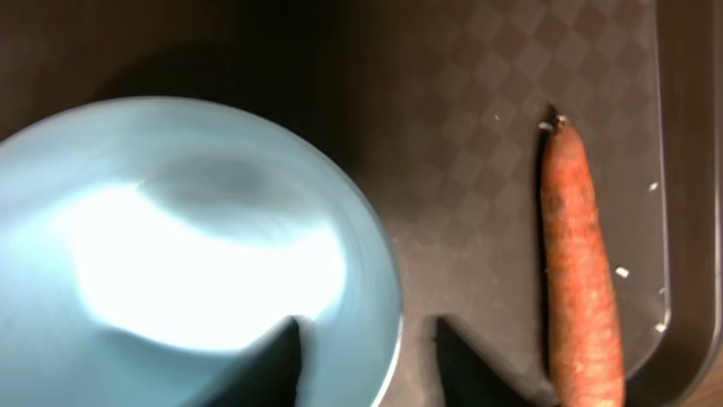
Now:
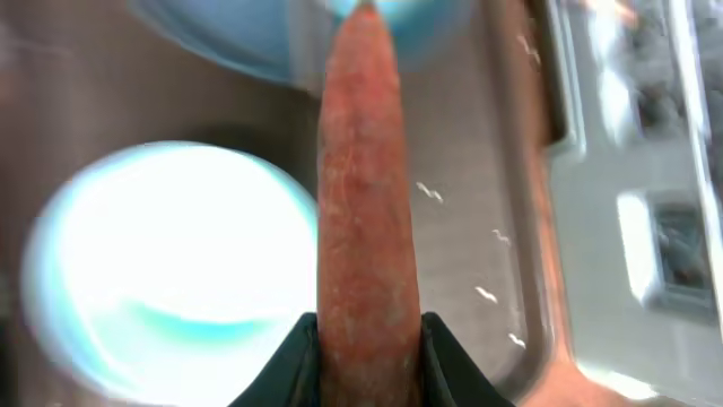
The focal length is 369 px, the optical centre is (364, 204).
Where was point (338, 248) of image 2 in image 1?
moved
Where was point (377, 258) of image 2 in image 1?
moved
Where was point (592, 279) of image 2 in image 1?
out of view
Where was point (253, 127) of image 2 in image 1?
[230, 40]
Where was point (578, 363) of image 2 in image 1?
out of view
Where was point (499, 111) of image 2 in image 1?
out of view
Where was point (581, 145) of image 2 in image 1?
out of view
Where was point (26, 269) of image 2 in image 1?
out of view
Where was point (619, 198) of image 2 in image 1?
out of view
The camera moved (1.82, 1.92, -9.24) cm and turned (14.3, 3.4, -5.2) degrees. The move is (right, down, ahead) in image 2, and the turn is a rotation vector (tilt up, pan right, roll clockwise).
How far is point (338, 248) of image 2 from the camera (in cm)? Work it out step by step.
Match in image 1: it moved, so can't triangulate
Estimated depth ≈ 8.4 cm
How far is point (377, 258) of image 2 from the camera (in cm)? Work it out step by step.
Match in image 1: it moved, so can't triangulate
Estimated depth ≈ 8.1 cm
